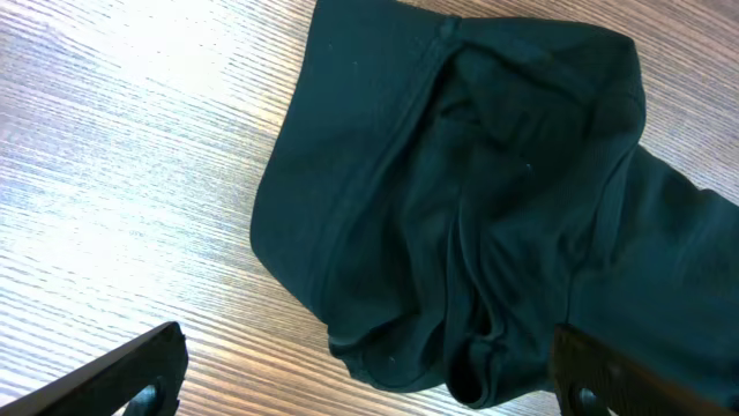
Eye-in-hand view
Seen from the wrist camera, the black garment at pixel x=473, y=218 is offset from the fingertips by 6 centimeters right.
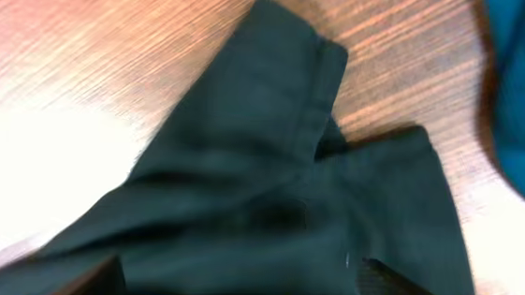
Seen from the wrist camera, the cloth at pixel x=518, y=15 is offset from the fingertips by 9 centimeters right.
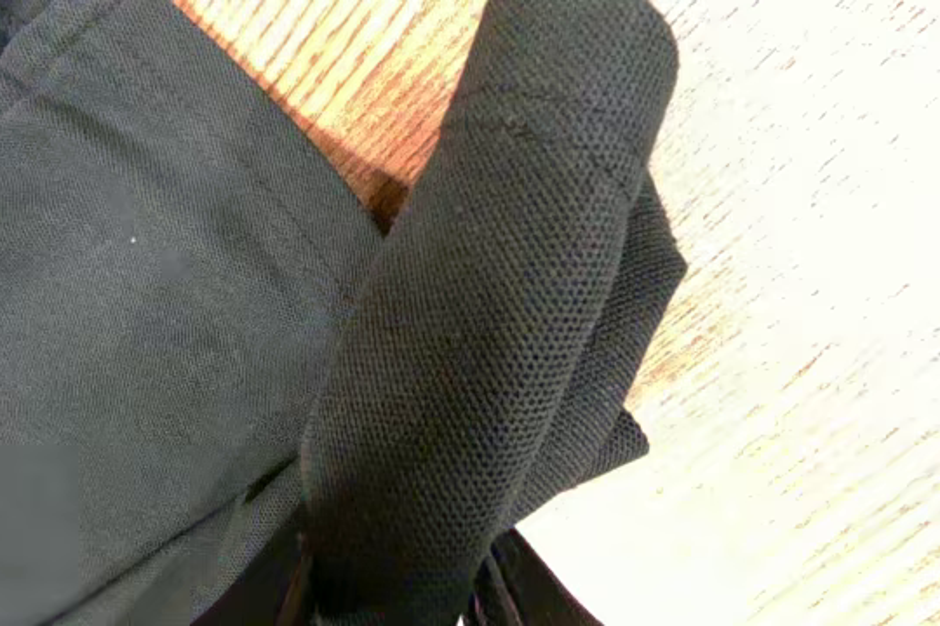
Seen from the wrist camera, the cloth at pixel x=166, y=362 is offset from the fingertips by 6 centimeters left.
